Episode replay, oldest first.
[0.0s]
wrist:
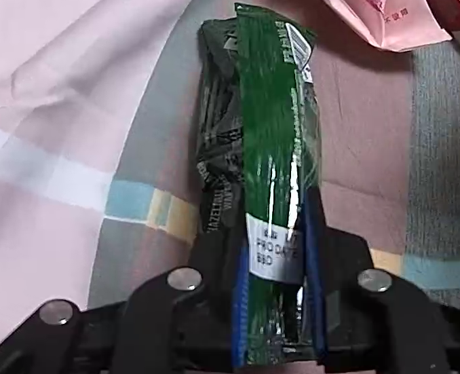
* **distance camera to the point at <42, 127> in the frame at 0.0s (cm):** 13
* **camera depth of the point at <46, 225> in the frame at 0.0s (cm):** 14
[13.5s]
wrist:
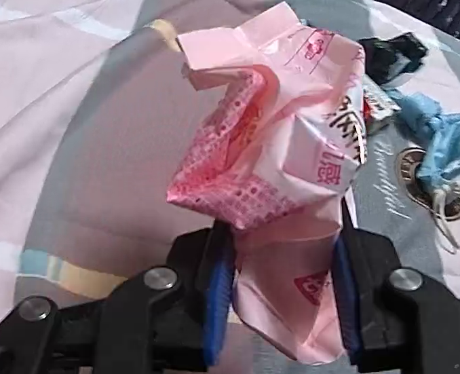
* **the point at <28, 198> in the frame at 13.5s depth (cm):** 22
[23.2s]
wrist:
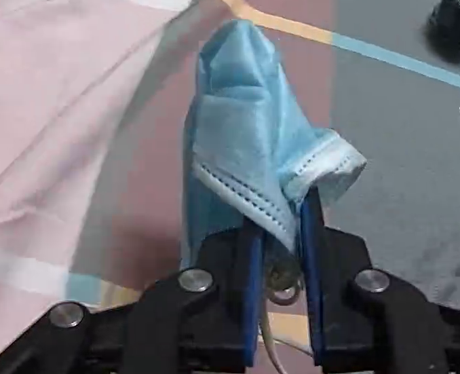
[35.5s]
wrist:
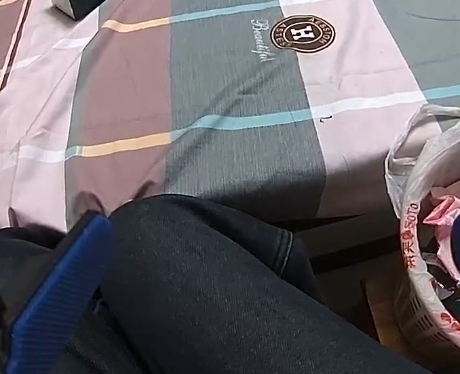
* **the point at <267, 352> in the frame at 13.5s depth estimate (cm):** 21
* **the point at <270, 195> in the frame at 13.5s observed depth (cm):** 9
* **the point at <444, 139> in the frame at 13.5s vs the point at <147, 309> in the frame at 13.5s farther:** point at <444, 139> in the frame at 13.5s
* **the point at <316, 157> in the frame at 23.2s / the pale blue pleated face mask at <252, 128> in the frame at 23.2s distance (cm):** 2
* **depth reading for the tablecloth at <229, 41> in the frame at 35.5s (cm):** 51
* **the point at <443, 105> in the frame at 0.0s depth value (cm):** 20
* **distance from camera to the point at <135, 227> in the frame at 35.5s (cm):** 31
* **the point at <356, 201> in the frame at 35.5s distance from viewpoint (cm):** 43
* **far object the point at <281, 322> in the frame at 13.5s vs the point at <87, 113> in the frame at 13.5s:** point at <87, 113> in the frame at 13.5s
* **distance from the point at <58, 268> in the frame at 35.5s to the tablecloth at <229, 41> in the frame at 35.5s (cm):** 47
